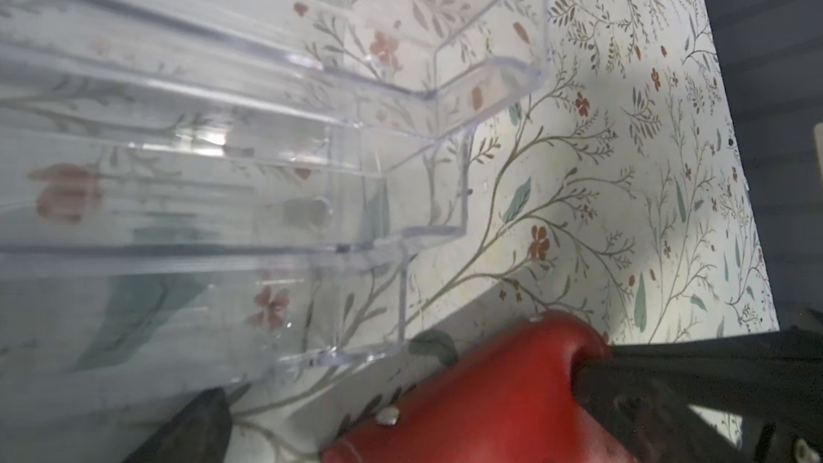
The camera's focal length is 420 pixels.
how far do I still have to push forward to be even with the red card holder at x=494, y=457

0.6 centimeters

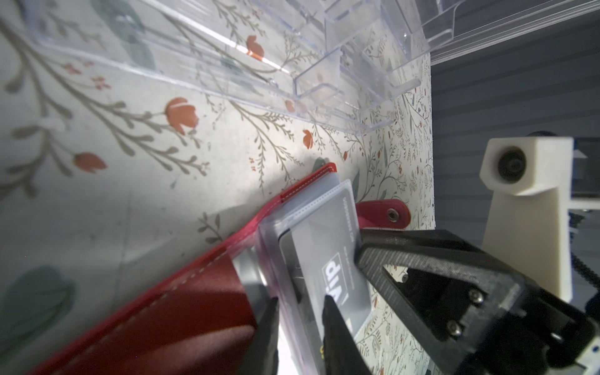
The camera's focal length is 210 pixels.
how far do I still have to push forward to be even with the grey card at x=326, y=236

2.2 centimeters

